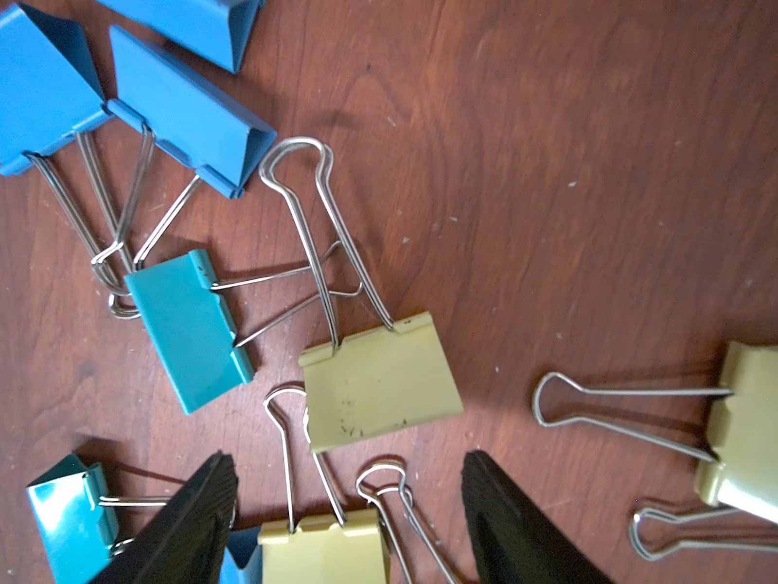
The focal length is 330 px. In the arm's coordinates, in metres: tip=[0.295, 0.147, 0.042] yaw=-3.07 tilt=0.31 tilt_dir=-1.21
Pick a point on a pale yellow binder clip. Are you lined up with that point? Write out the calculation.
Pale yellow binder clip: at (406, 374)
Where the gripper would land: (357, 443)
Offset right in the image ≈ 0.015 m
Offset up in the image ≈ 0.020 m
Image right, in the arm's axes = (cos(yaw), sin(yaw)) = (cos(-3.07), sin(-3.07)) = (-0.997, -0.072)
Image up, in the arm's axes = (-sin(yaw), cos(yaw)) = (0.072, -0.997)
Move = offset right * image right + offset up * image up = 0.015 * (-0.997, -0.072) + 0.020 * (0.072, -0.997) = (-0.014, -0.021) m
Target = tip + move = (0.295, 0.147) + (-0.014, -0.021) = (0.281, 0.126) m
Distance to move = sqrt((-0.014)^2 + (-0.021)^2) = 0.025 m
Lined up (within 0.02 m)? 0.025 >= 0.02, so no
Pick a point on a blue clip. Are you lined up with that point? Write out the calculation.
Blue clip: at (13, 86)
Where the gripper would land: (357, 443)
Offset right in the image ≈ -0.112 m
Offset up in the image ≈ 0.107 m
Image right, in the arm's axes = (cos(yaw), sin(yaw)) = (cos(-3.07), sin(-3.07)) = (-0.997, -0.072)
Image up, in the arm's axes = (-sin(yaw), cos(yaw)) = (0.072, -0.997)
Move = offset right * image right + offset up * image up = -0.112 * (-0.997, -0.072) + 0.107 * (0.072, -0.997) = (0.119, -0.099) m
Target = tip + move = (0.295, 0.147) + (0.119, -0.099) = (0.414, 0.048) m
Distance to move = sqrt(0.119^2 + (-0.099)^2) = 0.155 m
Lined up (within 0.02 m)? 0.155 >= 0.02, so no
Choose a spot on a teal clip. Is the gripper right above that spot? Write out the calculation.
Teal clip: at (79, 526)
Where the gripper would land: (357, 443)
Offset right in the image ≈ -0.116 m
Offset up in the image ≈ -0.048 m
Image right, in the arm's axes = (cos(yaw), sin(yaw)) = (cos(-3.07), sin(-3.07)) = (-0.997, -0.072)
Image up, in the arm's axes = (-sin(yaw), cos(yaw)) = (0.072, -0.997)
Move = offset right * image right + offset up * image up = -0.116 * (-0.997, -0.072) + (-0.048) * (0.072, -0.997) = (0.112, 0.056) m
Target = tip + move = (0.295, 0.147) + (0.112, 0.056) = (0.407, 0.203) m
Distance to move = sqrt(0.112^2 + 0.056^2) = 0.125 m
Lined up (within 0.02 m)? 0.125 >= 0.02, so no
